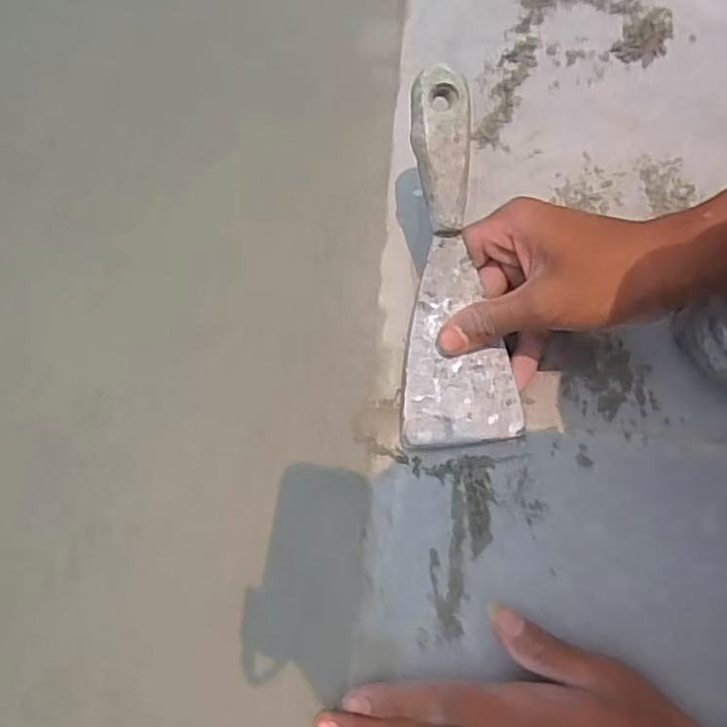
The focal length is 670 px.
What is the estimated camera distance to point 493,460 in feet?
1.279

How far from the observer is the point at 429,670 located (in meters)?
0.350

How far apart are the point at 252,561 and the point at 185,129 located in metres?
0.298

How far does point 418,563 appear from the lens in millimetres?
370

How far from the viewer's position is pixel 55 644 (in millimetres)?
359

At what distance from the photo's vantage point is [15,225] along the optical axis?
453mm

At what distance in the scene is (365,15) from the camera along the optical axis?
1.638 ft

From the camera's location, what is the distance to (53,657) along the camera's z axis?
35.7cm

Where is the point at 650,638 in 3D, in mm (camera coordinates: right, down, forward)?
(155, 148, 359)

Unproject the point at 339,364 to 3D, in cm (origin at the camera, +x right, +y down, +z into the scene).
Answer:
(-1.5, 0.1, 41.0)

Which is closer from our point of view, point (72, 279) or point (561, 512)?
point (561, 512)

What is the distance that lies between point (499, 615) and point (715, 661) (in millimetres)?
125

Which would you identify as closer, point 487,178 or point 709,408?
point 709,408

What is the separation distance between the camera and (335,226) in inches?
17.12

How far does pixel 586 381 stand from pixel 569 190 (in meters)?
0.135

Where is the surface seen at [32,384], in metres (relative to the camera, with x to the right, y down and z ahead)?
(-0.206, 0.013, 0.414)

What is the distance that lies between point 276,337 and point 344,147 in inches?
5.64

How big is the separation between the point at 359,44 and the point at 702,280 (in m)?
0.298

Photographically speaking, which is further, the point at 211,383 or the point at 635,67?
the point at 635,67

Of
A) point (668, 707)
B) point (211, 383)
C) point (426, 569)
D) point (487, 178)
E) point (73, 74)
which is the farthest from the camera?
point (73, 74)

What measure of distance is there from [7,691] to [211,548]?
130mm

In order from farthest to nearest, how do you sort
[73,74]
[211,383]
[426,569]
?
[73,74]
[211,383]
[426,569]

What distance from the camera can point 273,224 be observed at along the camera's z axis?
42.7 centimetres
